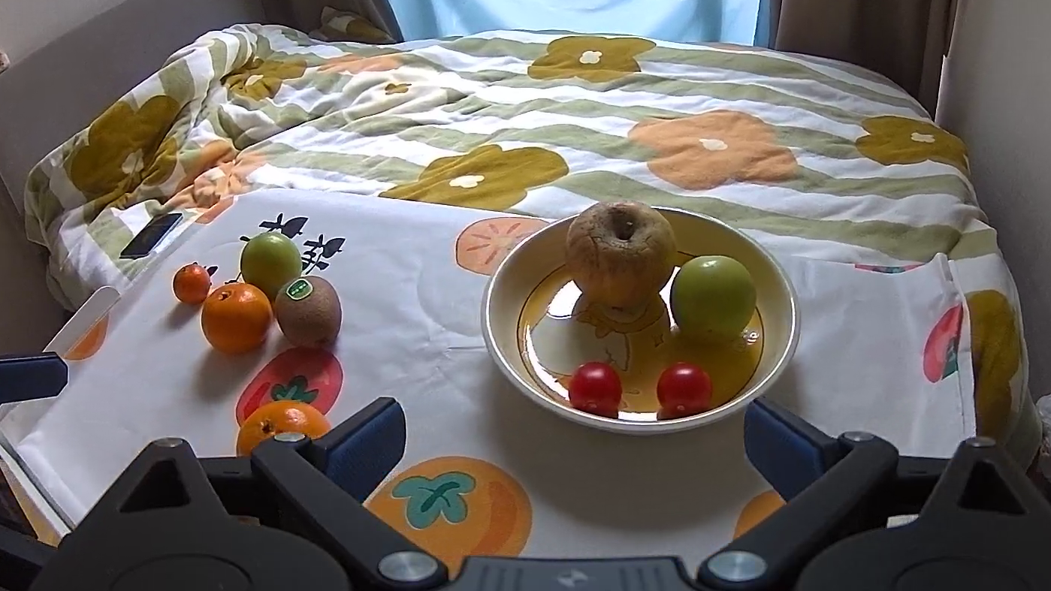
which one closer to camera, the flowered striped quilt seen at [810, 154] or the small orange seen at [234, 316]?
The small orange
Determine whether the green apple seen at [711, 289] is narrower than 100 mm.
Yes
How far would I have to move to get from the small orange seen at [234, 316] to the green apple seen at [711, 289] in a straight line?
Approx. 328 mm
